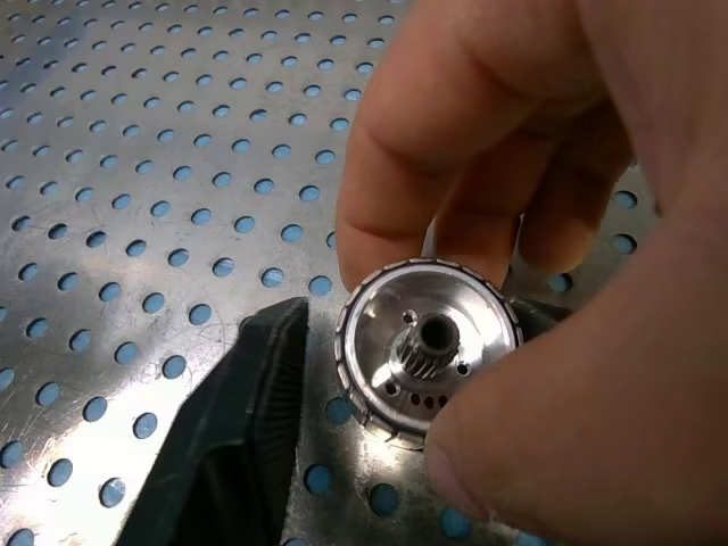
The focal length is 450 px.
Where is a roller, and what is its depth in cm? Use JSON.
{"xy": [428, 357], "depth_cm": 8.7}
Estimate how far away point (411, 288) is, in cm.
9.8
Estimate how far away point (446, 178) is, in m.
0.09
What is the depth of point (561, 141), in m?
0.10
